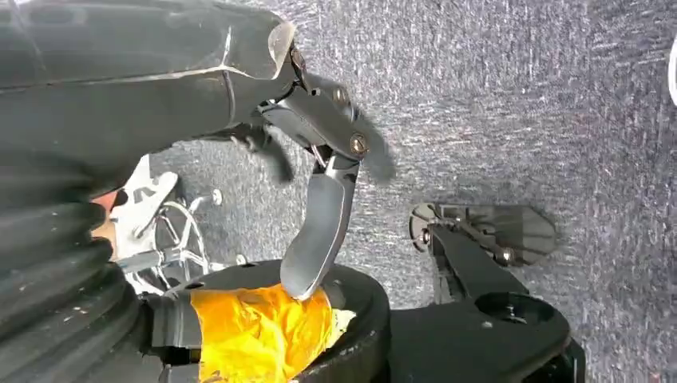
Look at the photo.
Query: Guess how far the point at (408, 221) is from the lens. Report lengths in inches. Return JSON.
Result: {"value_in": 25.7}
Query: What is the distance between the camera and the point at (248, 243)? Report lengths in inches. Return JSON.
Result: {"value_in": 35.6}
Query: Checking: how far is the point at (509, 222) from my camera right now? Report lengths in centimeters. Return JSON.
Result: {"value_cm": 53.5}
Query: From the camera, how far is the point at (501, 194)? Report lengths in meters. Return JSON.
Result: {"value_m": 0.554}
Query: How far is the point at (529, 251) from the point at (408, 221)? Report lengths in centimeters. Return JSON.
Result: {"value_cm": 21.2}
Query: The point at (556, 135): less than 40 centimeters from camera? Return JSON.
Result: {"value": false}
